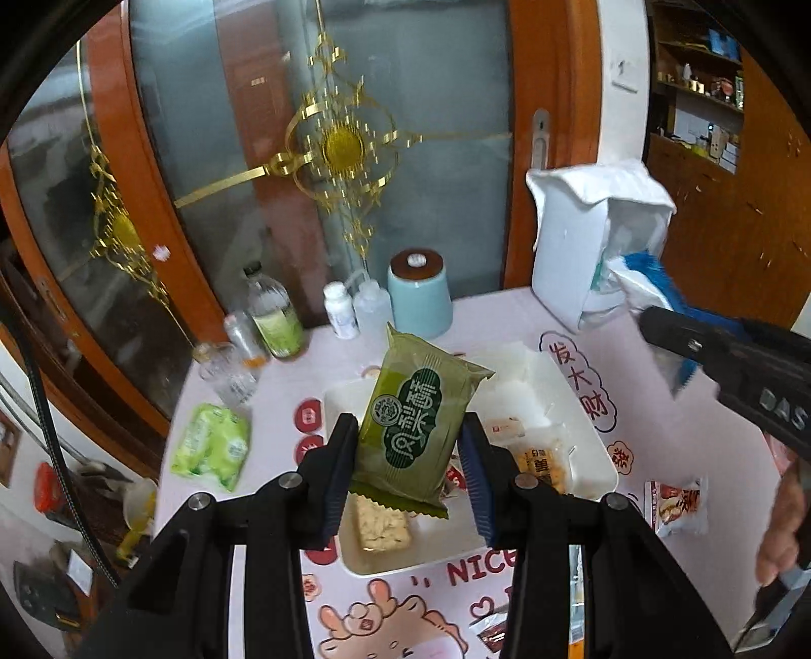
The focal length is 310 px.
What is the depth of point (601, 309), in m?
0.480
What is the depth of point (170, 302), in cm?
53.2
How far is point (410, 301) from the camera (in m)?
0.503
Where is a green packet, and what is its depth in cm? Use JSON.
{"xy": [424, 388], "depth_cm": 11.4}
